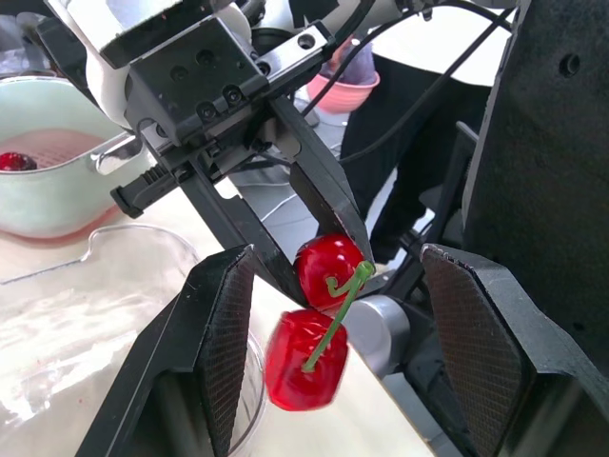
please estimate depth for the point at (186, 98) Its depth is about 0.116 meters.
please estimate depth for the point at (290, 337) Its depth is about 0.118 meters.
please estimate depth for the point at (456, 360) Its depth is about 0.080 meters.
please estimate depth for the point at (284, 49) Its depth is about 0.131 meters.
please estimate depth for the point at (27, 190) Its depth is about 0.256 meters.
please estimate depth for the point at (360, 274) Its depth is about 0.106 meters.
